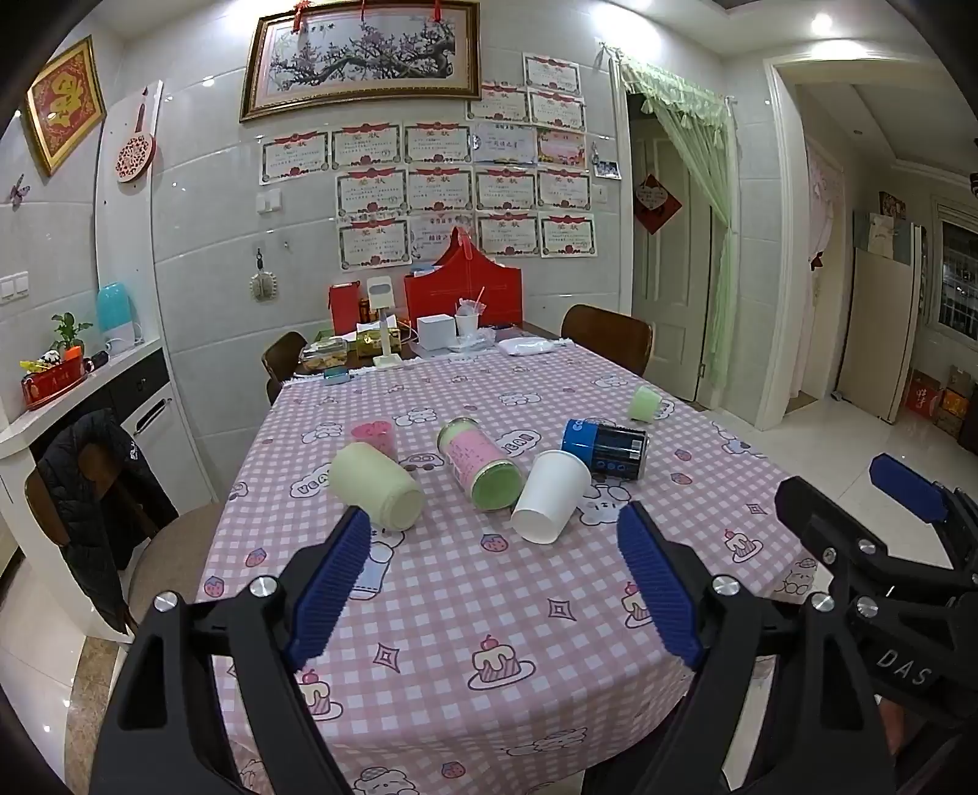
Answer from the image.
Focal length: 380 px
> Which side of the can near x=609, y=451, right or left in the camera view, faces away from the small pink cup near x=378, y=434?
right
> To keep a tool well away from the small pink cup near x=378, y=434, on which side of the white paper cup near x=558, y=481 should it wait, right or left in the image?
right
